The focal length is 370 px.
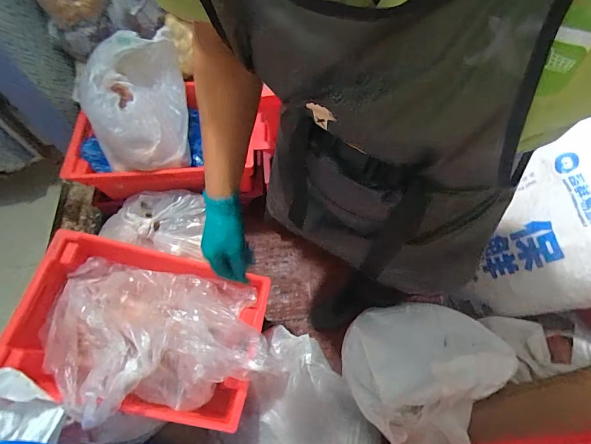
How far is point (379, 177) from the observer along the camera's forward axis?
1.312 feet

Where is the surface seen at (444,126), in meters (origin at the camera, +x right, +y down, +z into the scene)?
(0.110, -0.070, 0.262)

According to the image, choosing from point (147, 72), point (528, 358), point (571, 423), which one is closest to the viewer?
point (571, 423)

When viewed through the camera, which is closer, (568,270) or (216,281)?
(568,270)

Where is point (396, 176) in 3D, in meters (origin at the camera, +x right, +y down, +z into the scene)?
(0.109, -0.049, 0.388)

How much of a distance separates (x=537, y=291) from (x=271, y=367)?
2.255 feet

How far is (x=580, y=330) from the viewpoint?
948 millimetres

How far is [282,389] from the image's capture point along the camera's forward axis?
103.0 centimetres

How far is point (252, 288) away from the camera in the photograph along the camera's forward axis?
107.9cm

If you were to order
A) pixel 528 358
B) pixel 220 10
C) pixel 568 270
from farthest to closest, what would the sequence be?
pixel 528 358, pixel 568 270, pixel 220 10

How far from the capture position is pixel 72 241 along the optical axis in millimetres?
1032

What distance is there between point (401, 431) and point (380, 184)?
52.6cm

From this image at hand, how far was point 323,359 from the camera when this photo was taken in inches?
43.00

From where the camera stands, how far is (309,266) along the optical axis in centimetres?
136.5

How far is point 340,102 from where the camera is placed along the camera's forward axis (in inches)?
12.21

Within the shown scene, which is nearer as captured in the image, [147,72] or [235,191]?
[235,191]

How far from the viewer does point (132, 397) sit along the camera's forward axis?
3.048ft

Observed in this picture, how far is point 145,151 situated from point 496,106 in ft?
3.399

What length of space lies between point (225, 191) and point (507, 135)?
15.14 inches

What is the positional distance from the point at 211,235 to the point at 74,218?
3.525 feet

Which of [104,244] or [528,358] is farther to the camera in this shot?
[104,244]

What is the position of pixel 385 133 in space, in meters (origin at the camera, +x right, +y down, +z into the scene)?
(0.079, -0.077, 0.314)

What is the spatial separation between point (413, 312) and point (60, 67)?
1411mm
